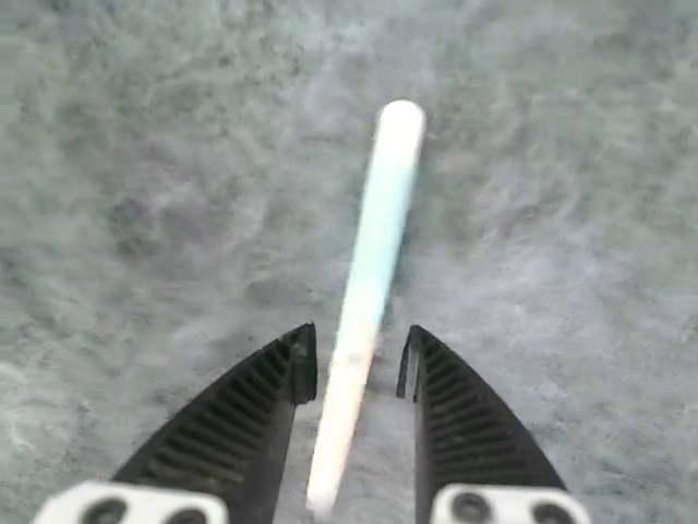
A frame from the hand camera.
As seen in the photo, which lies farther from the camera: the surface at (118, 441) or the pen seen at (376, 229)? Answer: The surface at (118, 441) lies farther out.
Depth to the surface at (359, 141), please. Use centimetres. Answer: 13.5 cm.
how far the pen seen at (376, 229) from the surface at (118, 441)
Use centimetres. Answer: Just about 13.4 cm.
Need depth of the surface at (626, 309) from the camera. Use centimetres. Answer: 16.1 cm, roughly.
